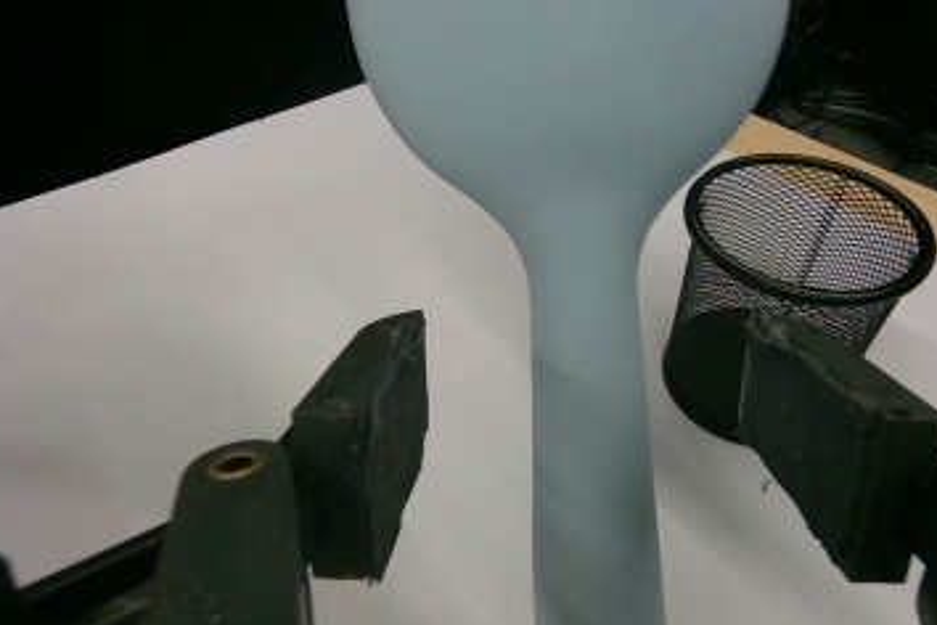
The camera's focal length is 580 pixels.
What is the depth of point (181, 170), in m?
0.429
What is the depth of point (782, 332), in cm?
9.1
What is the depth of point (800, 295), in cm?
18.9
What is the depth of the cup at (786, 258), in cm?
24.7
